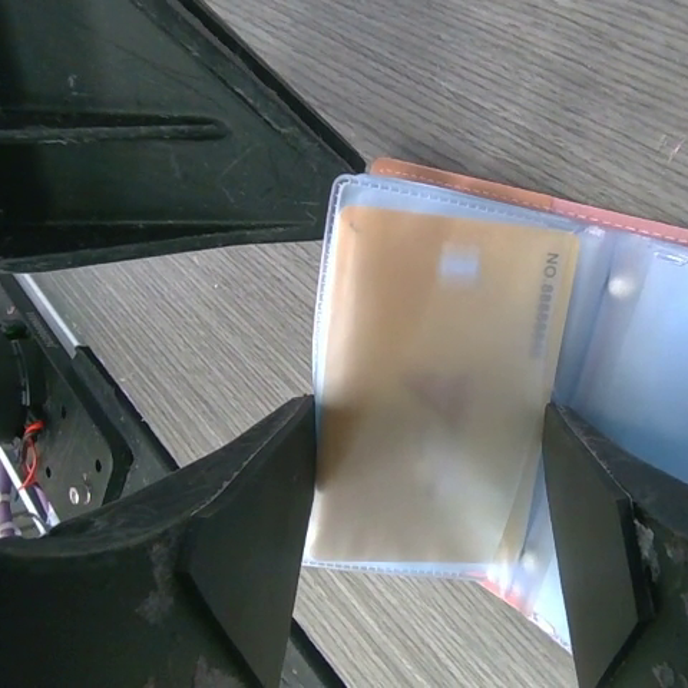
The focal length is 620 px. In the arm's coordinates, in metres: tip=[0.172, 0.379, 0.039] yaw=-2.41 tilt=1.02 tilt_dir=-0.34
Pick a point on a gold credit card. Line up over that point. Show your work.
Gold credit card: pixel (450, 287)
Spot straight below the gripper: (426, 416)
Error right in the picture ≈ 0.015 m
Error up in the picture ≈ 0.030 m
Picture right, in the arm's axes = (cos(yaw), sin(yaw)) = (cos(-2.41), sin(-2.41)) = (-0.744, -0.668)
Picture up, in the arm's axes = (-sin(yaw), cos(yaw)) = (0.668, -0.744)
Move = error right × picture right + error up × picture up = 0.015 × (-0.744, -0.668) + 0.030 × (0.668, -0.744) = (0.009, -0.032) m
Target = tip + move = (0.172, 0.379) + (0.009, -0.032) = (0.181, 0.347) m
Length of the move = √(0.009² + (-0.032)²) = 0.033 m
Already lined up (within 0.02 m)? 0.033 ≥ 0.02, so no
